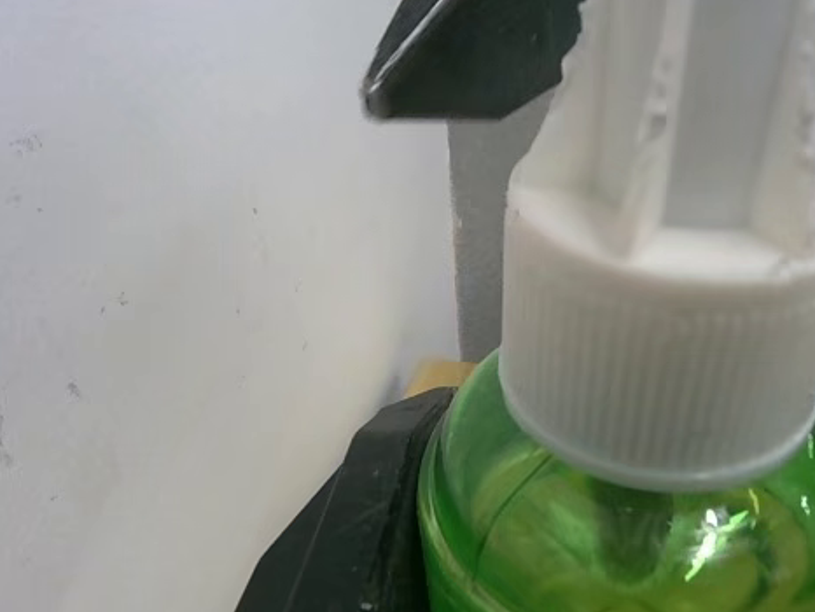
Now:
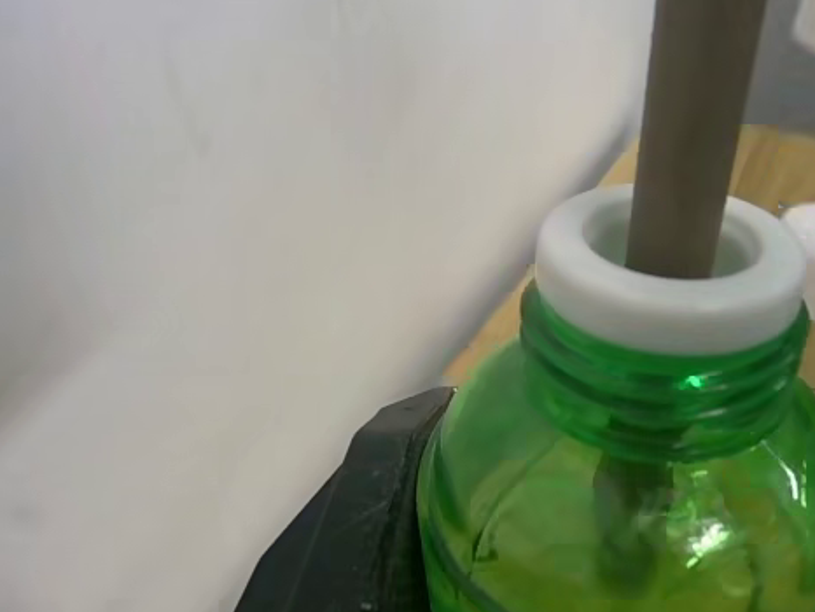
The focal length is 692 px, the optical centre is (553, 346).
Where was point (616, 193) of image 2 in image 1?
moved
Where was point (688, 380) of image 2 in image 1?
moved
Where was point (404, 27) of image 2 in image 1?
[93, 442]
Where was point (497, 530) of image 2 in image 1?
moved
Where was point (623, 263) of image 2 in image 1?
moved
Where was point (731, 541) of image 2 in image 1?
moved
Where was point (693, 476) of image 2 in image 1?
moved
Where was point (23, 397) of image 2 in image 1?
out of view
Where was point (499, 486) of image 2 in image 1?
moved
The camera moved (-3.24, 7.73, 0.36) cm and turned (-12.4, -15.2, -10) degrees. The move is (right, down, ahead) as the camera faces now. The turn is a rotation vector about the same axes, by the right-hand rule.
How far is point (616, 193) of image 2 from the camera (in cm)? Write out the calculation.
Match in image 1: it moved, so can't triangulate
Depth ≈ 6.9 cm
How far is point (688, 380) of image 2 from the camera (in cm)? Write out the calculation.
Match in image 1: it moved, so can't triangulate
Depth ≈ 5.8 cm
